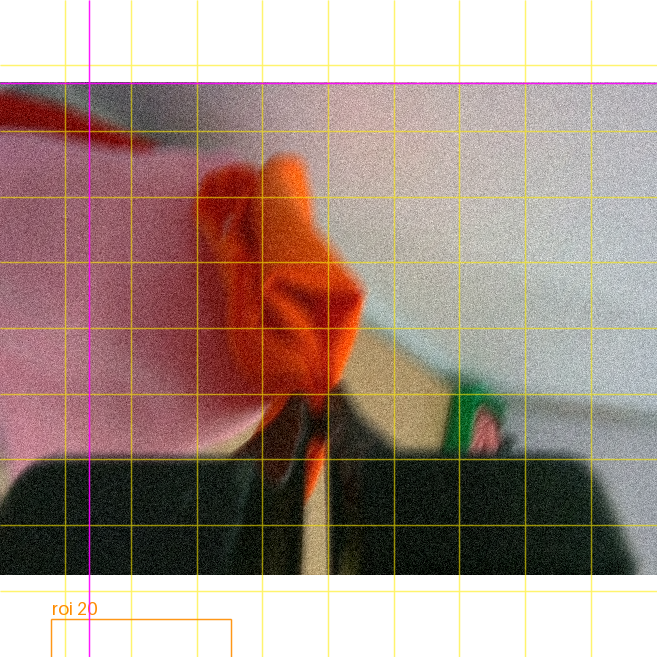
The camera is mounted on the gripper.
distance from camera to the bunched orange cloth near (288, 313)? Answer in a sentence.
The depth of the bunched orange cloth near (288, 313) is 0.135 m.

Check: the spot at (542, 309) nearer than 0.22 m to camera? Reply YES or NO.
NO

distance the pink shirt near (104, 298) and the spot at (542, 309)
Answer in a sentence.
The estimated distance from the spot at (542, 309) to the pink shirt near (104, 298) is 0.496 m.

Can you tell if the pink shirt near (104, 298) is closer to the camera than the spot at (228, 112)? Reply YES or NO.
YES

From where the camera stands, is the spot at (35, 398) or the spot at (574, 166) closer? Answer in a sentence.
Looking at the spot at (35, 398) and the spot at (574, 166), the camera sits closer to the spot at (35, 398).

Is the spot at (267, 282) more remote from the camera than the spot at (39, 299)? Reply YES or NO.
NO

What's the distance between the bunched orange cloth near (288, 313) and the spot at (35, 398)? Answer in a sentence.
The segment joining the bunched orange cloth near (288, 313) and the spot at (35, 398) has a length of 0.174 m.

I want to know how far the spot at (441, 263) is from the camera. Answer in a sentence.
The spot at (441, 263) appears at a camera distance of 0.460 m.

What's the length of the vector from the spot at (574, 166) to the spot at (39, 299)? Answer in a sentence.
The spot at (574, 166) and the spot at (39, 299) sit about 0.340 m from each other.

